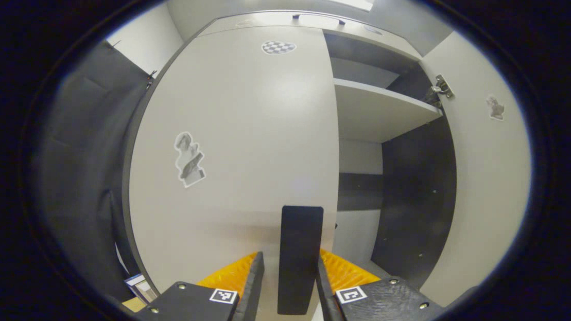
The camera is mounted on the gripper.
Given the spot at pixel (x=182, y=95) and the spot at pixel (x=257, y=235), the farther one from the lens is the spot at pixel (x=182, y=95).
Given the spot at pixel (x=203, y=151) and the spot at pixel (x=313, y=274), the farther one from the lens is the spot at pixel (x=203, y=151).
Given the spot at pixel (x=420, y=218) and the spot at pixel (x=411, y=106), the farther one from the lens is the spot at pixel (x=420, y=218).
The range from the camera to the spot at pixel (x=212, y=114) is 16 cm.
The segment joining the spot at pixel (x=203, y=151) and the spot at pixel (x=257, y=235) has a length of 11 cm.
